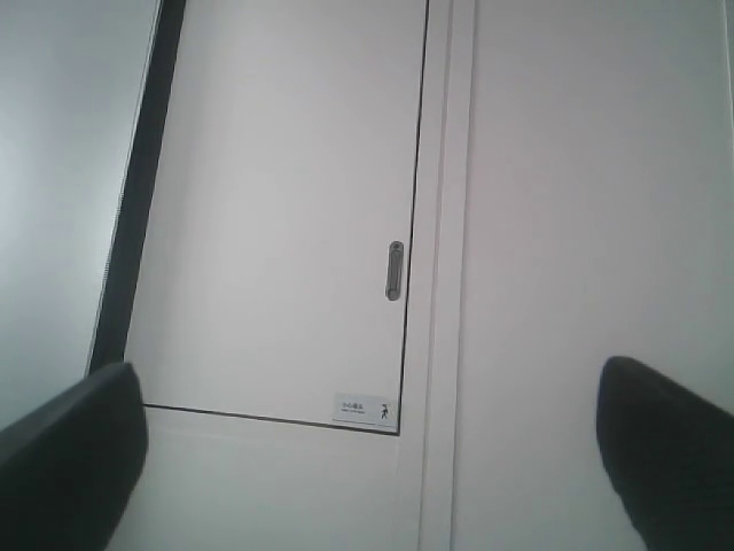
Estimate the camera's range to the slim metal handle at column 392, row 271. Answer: Looks like 53 in.
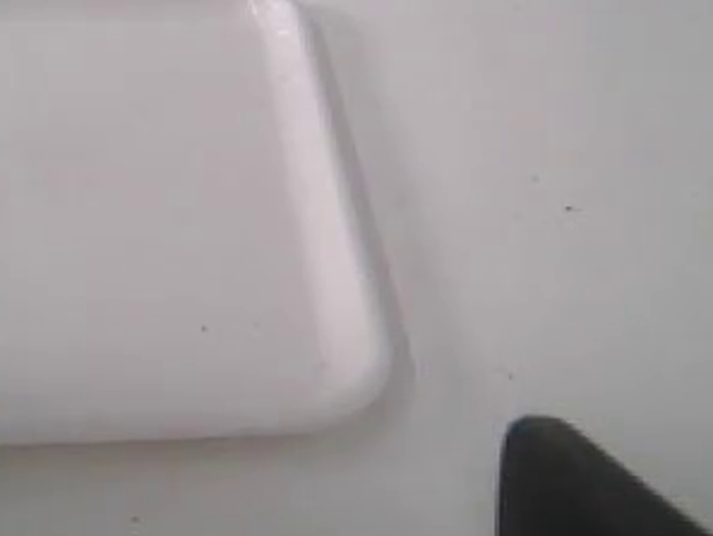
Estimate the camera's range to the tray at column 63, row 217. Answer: Looks like 15 in.
